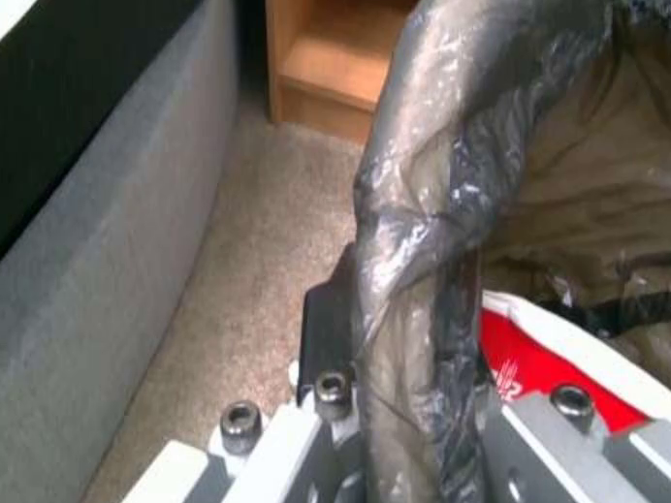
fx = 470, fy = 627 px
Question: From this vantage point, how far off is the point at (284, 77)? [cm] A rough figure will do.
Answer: ~63 cm

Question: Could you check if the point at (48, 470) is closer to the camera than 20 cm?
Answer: no

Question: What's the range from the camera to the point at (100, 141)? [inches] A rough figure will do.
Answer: ~14 in

